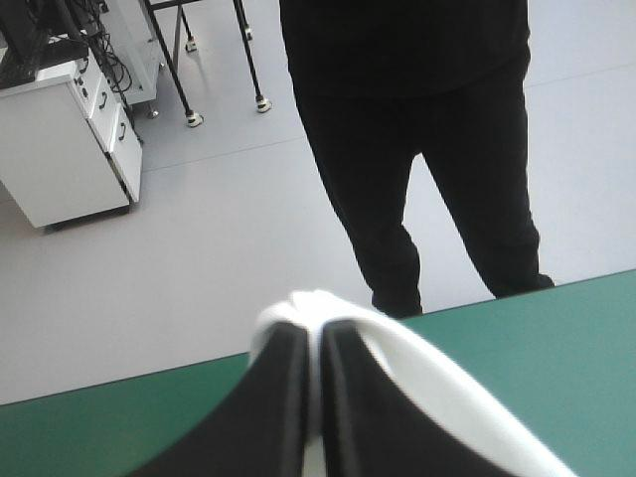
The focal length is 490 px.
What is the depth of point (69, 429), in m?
0.458
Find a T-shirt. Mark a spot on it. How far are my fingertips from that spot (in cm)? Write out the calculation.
Where the fingertips would meet: pixel (320, 343), depth: about 12.0 cm
T-shirt: pixel (370, 49), depth: about 72.8 cm
Ahead = object depth - fingertip depth = 72.8 - 12.0 = 60.8 cm
Right of the fingertips: about 8.1 cm
Down from the fingertips: about -27.5 cm
Distance = sqrt(ahead^2 + right^2 + down^2) = sqrt(60.8^2 + 8.1^2 + (-27.5)^2) = 67.2 cm
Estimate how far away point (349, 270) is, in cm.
176.5
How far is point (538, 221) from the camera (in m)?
1.714
